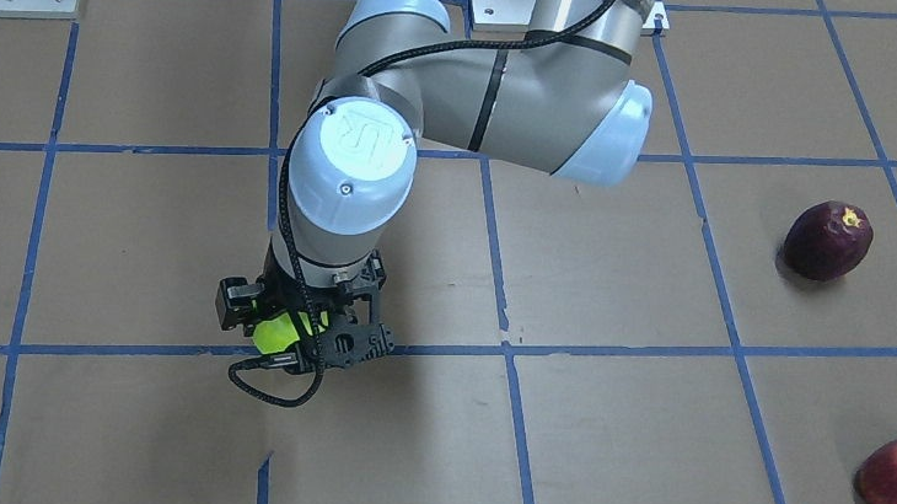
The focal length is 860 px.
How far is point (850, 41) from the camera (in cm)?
109.8
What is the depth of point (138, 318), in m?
0.865
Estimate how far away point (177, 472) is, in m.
0.794
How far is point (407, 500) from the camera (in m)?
0.786
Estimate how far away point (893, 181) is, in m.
0.990
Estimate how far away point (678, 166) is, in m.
0.989
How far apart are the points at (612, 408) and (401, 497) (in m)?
0.228
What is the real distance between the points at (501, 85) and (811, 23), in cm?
74.5
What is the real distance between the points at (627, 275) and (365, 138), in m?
0.496
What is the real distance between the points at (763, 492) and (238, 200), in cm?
59.5
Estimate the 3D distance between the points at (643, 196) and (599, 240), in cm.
8.3
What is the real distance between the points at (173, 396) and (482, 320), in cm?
31.9
